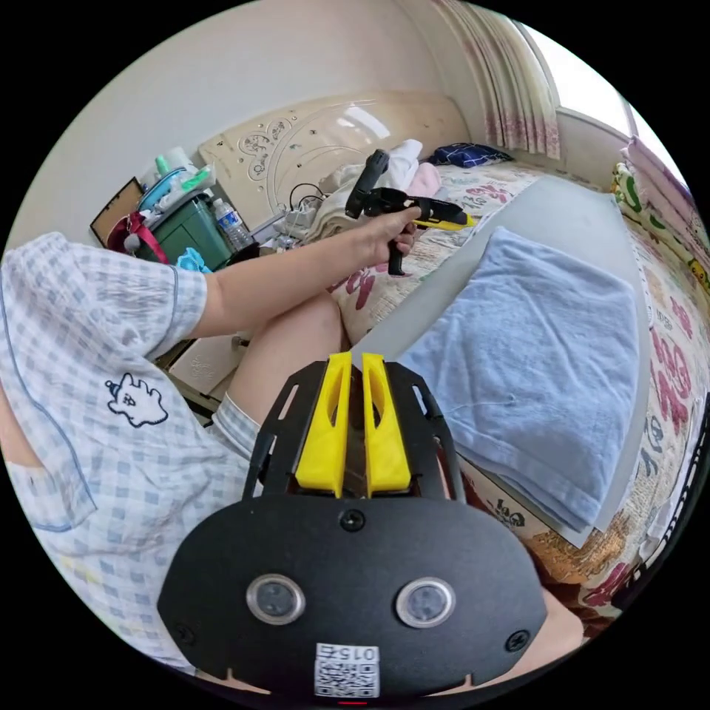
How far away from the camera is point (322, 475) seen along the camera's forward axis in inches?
2.38

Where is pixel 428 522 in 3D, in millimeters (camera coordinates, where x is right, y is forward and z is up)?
(20, 42, -41)

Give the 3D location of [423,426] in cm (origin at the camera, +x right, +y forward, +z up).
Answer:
(2.7, 7.4, -2.5)

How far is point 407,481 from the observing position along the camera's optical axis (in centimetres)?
5.8

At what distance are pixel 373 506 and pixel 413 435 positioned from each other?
0.105ft

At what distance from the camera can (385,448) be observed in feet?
0.223

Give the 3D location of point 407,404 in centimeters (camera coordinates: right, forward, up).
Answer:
(2.3, 8.4, -1.8)

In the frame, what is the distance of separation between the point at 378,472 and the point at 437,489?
20mm

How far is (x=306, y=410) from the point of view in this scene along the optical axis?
83mm

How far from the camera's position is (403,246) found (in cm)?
27.8

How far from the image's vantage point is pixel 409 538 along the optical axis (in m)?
0.039

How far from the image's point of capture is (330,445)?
70mm

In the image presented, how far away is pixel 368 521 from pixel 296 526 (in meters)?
0.018

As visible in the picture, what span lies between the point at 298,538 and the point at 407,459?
4.2 cm

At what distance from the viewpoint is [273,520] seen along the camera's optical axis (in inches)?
1.71

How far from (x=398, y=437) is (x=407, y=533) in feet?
0.114

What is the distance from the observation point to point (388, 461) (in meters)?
0.064
